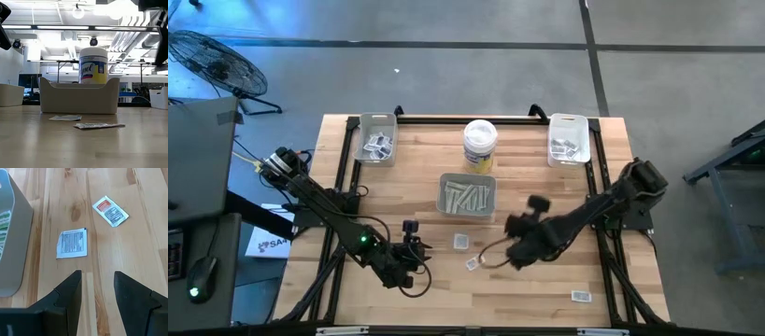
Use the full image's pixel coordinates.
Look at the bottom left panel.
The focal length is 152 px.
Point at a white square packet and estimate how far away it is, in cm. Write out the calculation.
Pixel: (72, 243)
Opposite edges: (57, 244), (87, 242)
Apparent span = √((87 - 57)² + (244 - 242)²) = 30 px
Actual span ≈ 5.1 cm
Distance from the camera = focal length · actual span / apparent span = 152 · 5.1 / 30 = 25.8 cm
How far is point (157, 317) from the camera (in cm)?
5.6
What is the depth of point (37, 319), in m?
0.03
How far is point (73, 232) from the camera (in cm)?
25.5
